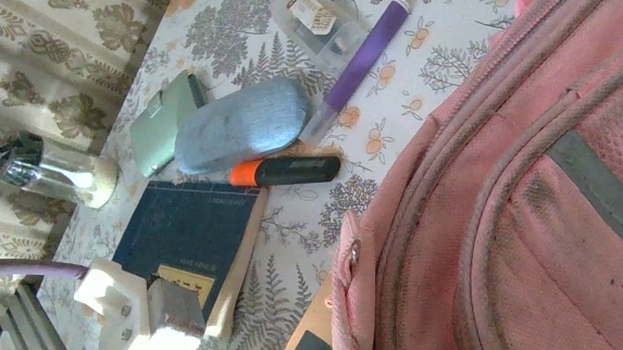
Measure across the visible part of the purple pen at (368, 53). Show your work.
Actual span ≈ 13.1 cm
Edges: (306, 143), (404, 2)
Span in pixels = sqrt((404 - 306)^2 + (143 - 2)^2) = 172 px
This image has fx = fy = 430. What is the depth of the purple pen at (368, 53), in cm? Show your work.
Distance = focal length * actual span / span in pixels = 430 * 13.1 / 172 = 32.8 cm
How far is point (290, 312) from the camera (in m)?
0.32
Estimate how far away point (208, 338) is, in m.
0.37
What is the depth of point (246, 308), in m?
0.35
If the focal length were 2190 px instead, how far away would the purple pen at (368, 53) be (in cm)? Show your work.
Distance = focal length * actual span / span in pixels = 2190 * 13.1 / 172 = 166.8 cm
